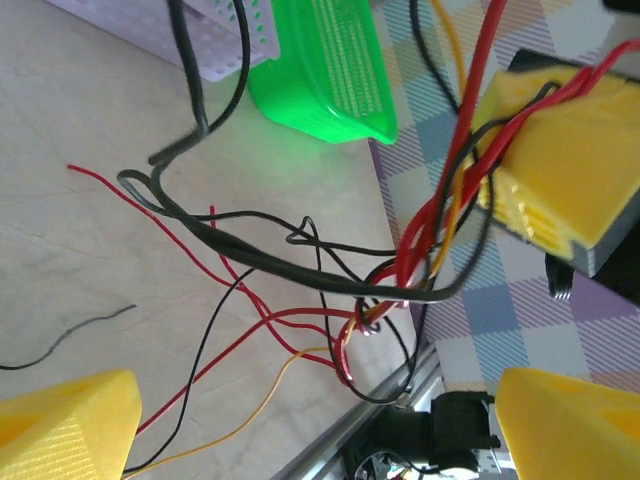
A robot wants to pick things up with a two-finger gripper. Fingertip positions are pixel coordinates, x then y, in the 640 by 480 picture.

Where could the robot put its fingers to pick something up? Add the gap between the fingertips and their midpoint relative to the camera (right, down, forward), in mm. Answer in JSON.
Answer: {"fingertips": [[312, 229], [314, 256]], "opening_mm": 36, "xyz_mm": [-1, 2, 494]}

